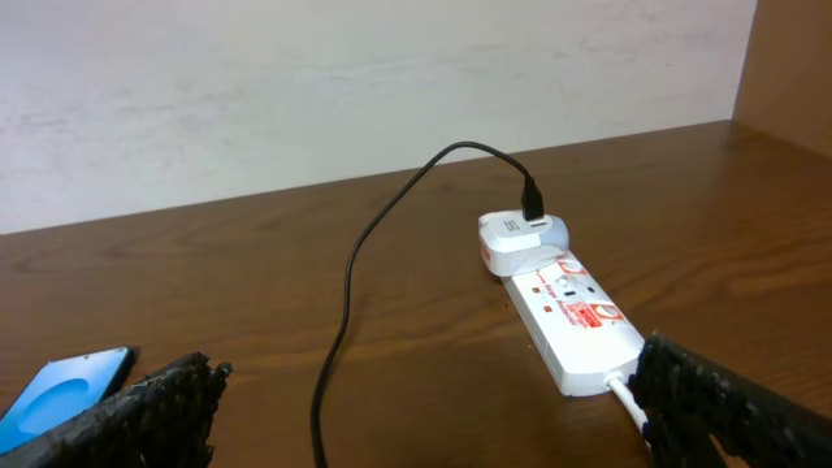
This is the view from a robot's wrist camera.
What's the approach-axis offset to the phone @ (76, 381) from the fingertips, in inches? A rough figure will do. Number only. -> 7
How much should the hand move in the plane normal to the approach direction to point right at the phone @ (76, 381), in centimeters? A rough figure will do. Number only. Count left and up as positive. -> [+26, -17]
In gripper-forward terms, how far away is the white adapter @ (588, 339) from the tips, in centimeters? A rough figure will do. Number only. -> 15
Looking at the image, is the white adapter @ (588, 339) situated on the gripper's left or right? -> right
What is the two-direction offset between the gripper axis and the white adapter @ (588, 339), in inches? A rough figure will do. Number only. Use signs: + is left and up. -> [-5, -4]
